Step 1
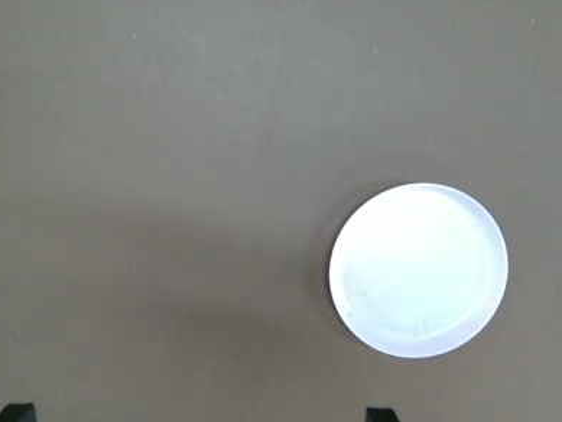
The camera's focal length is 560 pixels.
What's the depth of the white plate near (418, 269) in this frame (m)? 0.602 meters
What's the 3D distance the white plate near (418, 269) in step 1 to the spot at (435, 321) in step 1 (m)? 0.061 meters
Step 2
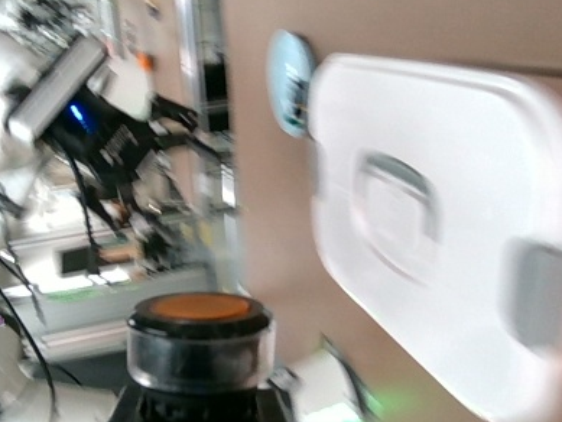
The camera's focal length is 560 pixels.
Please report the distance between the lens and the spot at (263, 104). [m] 1.230 meters
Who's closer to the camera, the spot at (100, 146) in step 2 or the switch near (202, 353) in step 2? The switch near (202, 353) in step 2
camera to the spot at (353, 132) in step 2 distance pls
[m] 0.508 meters
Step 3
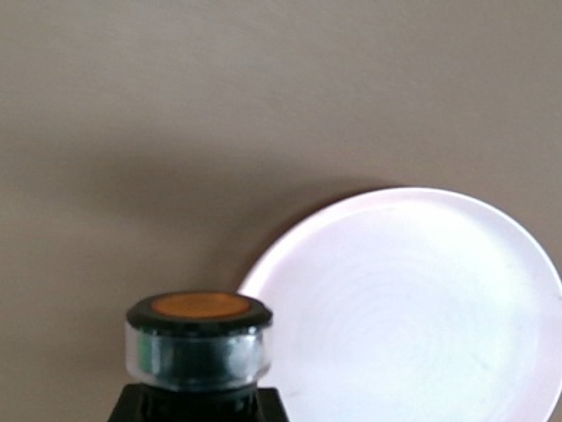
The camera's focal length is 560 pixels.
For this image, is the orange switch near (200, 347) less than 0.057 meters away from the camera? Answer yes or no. No
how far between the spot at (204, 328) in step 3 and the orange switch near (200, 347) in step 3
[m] 0.004 meters
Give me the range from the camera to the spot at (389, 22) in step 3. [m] 0.279 meters
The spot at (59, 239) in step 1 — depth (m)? 0.576 meters
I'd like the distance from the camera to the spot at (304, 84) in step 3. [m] 0.279 meters
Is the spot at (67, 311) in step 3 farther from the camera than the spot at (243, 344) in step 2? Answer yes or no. Yes
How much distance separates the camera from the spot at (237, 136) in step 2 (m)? 1.474 meters
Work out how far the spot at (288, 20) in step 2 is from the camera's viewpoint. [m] 1.018 meters
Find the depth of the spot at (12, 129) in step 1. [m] 0.558 meters
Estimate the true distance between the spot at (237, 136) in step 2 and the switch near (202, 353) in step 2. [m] 1.371 meters
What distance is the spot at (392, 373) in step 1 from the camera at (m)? 0.621 meters
